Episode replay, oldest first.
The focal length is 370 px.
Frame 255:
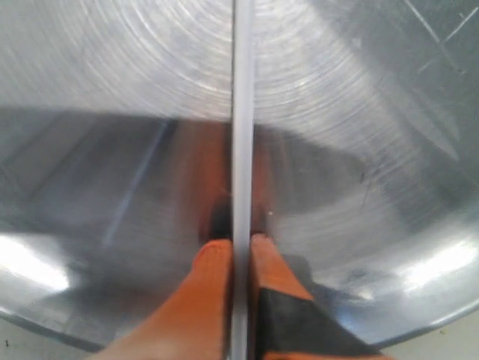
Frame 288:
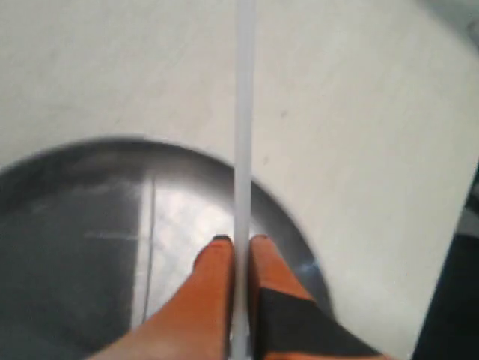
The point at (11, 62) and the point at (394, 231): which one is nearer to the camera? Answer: point at (11, 62)
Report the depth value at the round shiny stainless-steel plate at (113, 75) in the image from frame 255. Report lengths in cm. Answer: 9.9
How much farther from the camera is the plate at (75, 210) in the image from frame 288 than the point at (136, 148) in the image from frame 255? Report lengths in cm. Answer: 11.4
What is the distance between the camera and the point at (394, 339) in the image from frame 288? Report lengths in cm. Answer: 24.9
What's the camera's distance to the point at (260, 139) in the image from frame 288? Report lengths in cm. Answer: 26.1
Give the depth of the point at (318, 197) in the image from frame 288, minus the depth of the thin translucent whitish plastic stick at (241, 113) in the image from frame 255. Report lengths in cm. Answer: 15.8
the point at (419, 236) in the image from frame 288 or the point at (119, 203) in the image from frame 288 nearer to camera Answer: point at (119, 203) in the image from frame 288
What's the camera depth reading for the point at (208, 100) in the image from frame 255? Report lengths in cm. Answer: 10.2
